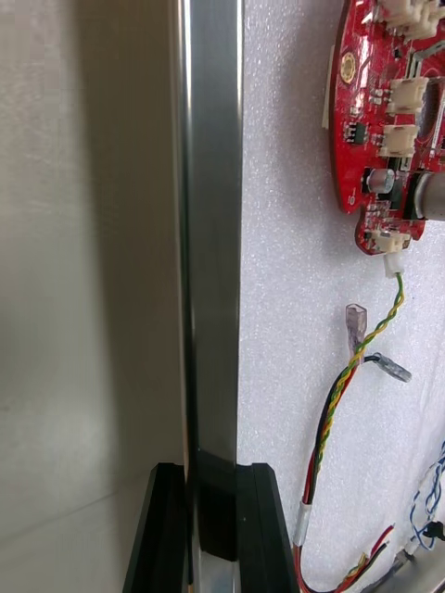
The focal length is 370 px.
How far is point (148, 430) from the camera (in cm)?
12.2
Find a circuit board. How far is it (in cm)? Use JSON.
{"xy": [362, 28], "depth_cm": 12.0}
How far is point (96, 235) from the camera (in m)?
0.095
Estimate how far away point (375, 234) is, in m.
0.155
